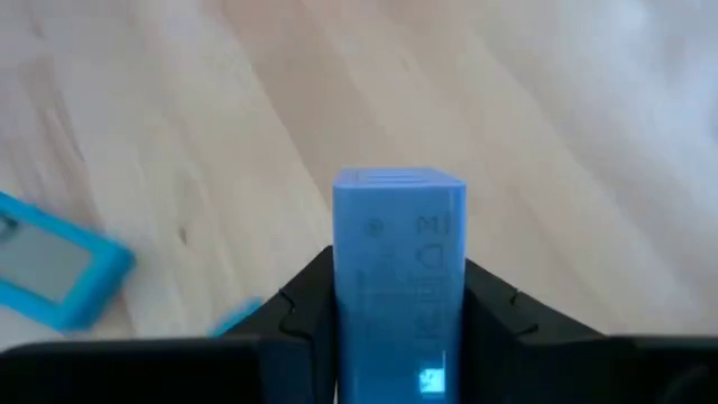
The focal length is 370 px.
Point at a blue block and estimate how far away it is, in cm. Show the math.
Location: (399, 205)
Edge pixels: (334, 286), (462, 286)
Apparent size = 462 - 334 = 128 px
Actual size: about 2.6 cm
Distance = focal length * actual size / apparent size = 370 * 2.6 / 128 = 7.5 cm
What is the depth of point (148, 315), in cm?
14.8
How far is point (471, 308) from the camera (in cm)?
7.4
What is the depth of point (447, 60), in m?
0.223
